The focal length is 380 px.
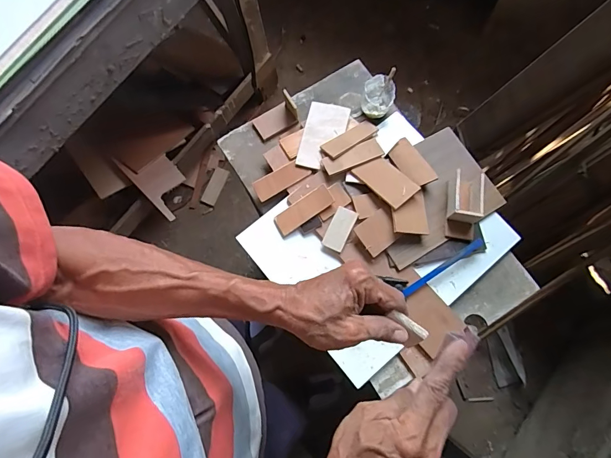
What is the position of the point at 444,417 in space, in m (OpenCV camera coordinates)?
(0.119, 0.161, 0.321)

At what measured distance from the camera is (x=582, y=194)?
3.013 feet

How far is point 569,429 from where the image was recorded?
952mm

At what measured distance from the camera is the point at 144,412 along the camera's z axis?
27.7cm

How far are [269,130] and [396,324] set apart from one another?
0.523 m

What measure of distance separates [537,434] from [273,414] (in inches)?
33.51

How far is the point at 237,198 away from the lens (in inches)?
52.91

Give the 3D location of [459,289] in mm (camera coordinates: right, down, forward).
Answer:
(271, 107, 664)

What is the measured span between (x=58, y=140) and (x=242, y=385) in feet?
2.116

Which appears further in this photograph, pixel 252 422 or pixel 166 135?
pixel 166 135

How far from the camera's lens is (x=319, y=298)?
329 mm

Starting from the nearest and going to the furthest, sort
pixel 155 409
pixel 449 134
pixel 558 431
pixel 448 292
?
pixel 155 409, pixel 448 292, pixel 449 134, pixel 558 431

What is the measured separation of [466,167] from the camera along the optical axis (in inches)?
27.76

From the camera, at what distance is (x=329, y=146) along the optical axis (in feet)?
2.346

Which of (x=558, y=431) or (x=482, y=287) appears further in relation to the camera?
(x=558, y=431)

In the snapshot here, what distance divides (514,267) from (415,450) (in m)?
0.503

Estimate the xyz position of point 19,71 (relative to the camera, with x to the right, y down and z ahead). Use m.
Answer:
(-0.485, -0.267, 0.636)

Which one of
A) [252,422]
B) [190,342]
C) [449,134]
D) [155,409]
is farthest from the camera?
[449,134]

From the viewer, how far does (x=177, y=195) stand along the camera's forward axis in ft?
4.365

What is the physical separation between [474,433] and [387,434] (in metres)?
1.097

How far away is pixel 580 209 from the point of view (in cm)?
95.2

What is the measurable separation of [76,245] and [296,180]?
1.455ft

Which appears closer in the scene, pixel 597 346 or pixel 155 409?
pixel 155 409
